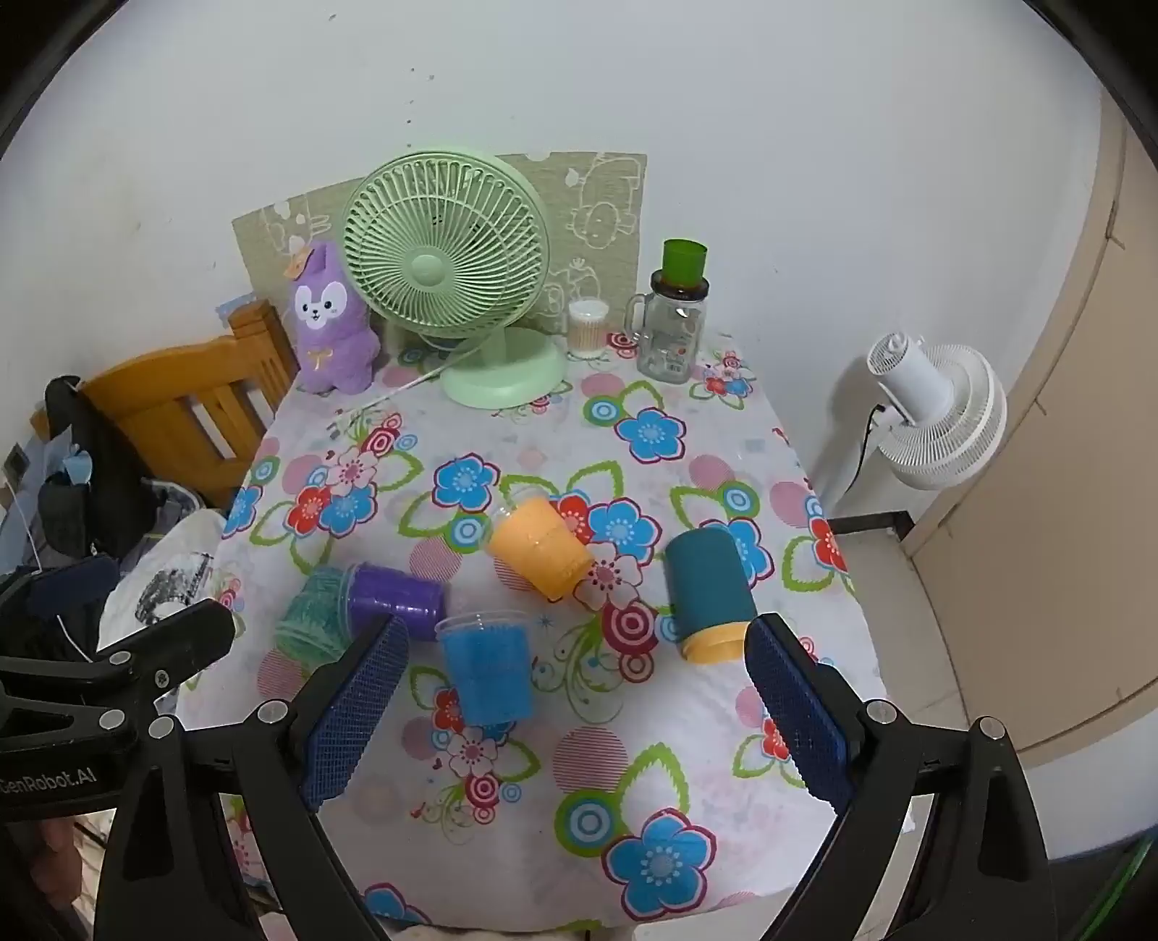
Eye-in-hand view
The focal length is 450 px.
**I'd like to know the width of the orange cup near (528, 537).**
approximately 59 millimetres

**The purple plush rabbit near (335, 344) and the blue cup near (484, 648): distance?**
approximately 462 millimetres

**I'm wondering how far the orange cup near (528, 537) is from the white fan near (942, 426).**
approximately 691 millimetres

